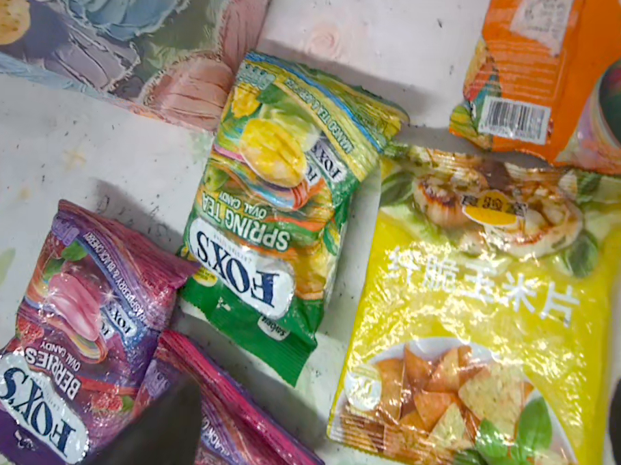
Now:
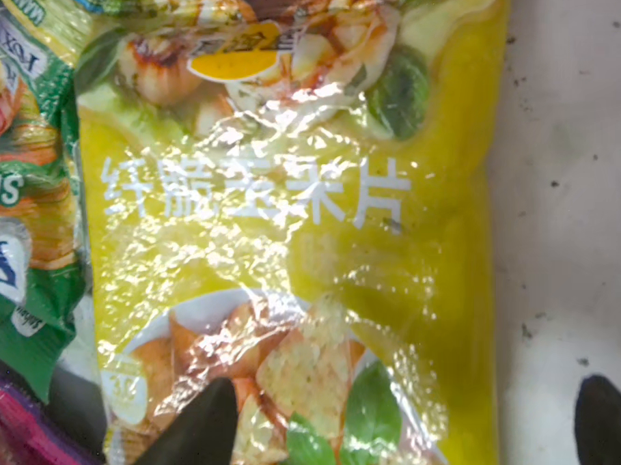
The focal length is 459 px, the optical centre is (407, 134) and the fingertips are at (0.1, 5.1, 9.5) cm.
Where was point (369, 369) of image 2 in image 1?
[535, 400]
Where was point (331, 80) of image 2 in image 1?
[546, 239]
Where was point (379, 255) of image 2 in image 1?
[552, 336]
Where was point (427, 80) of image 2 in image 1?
[597, 251]
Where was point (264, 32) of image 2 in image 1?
[500, 199]
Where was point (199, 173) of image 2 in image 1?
[451, 267]
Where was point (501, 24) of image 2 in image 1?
out of view
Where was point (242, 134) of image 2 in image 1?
[484, 252]
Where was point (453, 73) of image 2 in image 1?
[611, 251]
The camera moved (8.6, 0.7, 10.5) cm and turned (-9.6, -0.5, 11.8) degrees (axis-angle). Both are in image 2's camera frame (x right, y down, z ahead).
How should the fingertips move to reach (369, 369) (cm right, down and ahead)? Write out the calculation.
Match in image 1: (535, 400)
Lens distortion: small
Corrected for the turn = (535, 400) rotated by (9.6, 0.5, -11.8) degrees = (571, 278)
Shift in x = 571 - 369 = 202 px
Pixels from centre = 571 - 407 = 164 px
Depth = (focal length * move right - pixels from centre * move ahead) / shift = (459 * 8.6 - 164 * 10.5) / 202 = (3947.4 - 1722) / 202 = 2225.4 / 202 = 11.0 cm
Right of the camera: about -0.9 cm
Down from the camera: about 5.2 cm
From the fingertips = (right, down, depth) - fingertips = (-0.9, 5.2, 11.0) - (0.1, 5.1, 9.5) = (-1.0, 0.1, 1.5) cm
Between the fingers? maybe
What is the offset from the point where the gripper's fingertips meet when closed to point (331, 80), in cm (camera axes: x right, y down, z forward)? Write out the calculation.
Match in image 1: (546, 239)
Lens distortion: small
Corrected for the turn = (546, 239) rotated by (9.6, 0.5, -11.8) degrees = (558, 131)
Shift in x = 558 - 331 = 227 px
Pixels from centre = 558 - 407 = 151 px
Depth = (focal length * move right - pixels from centre * move ahead) / shift = (459 * 8.6 - 151 * 10.5) / 227 = (3947.4 - 1585.5) / 227 = 2361.9 / 227 = 10.4 cm
Right of the camera = (x - centre x) * depth / focal length = (331 - 407) * 10.4 / 459 = -1.7 cm
Down from the camera = (y - centre y) * depth / focal length = (80 - 134) * 10.4 / 459 = -1.2 cm
From the fingertips = (right, down, depth) - fingertips = (-1.7, -1.2, 10.4) - (0.1, 5.1, 9.5) = (-1.8, -6.3, 0.9) cm
Between the fingers? no
